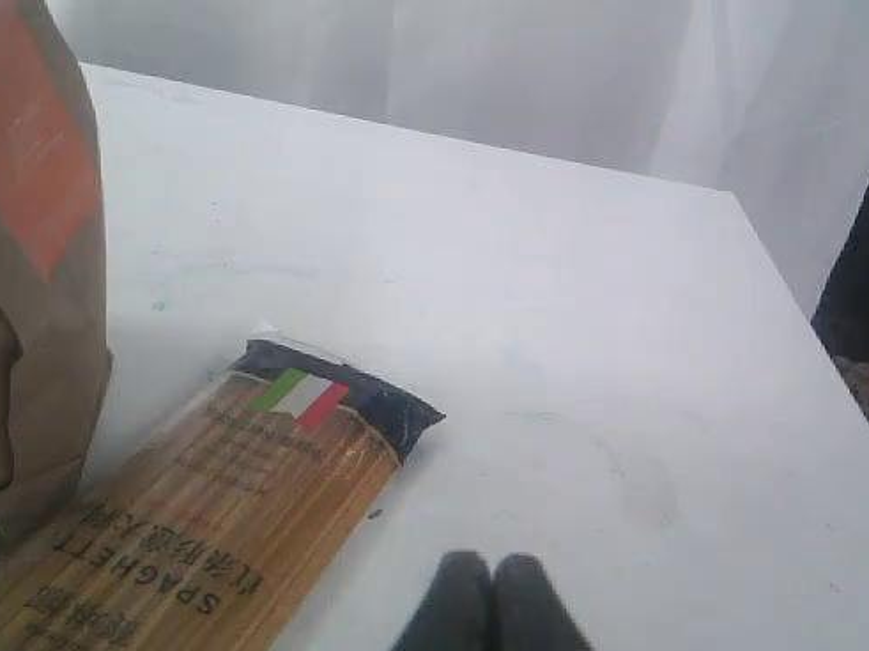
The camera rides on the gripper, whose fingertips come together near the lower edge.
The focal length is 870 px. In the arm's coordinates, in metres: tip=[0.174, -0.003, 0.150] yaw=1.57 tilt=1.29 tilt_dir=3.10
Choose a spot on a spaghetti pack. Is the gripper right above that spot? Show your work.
Spaghetti pack: at (174, 586)
Where the gripper would land: below the picture
Offset right in the picture ≈ -0.074 m
Offset up in the picture ≈ 0.102 m
Picture right, in the arm's axes = (cos(yaw), sin(yaw)) = (cos(1.57), sin(1.57)) = (0.001, 1.000)
Picture up, in the arm's axes = (-sin(yaw), cos(yaw)) = (-1.000, 0.001)
Move = offset right × picture right + offset up × picture up = -0.074 × (0.001, 1.000) + 0.102 × (-1.000, 0.001) = (-0.102, -0.074) m
New position = tip + move = (0.174, -0.003) + (-0.102, -0.074) = (0.072, -0.077) m
Length of the move = √((-0.102)² + (-0.074)²) = 0.126 m
Lined up (within 0.02 m)? 0.126 ≥ 0.02, so no
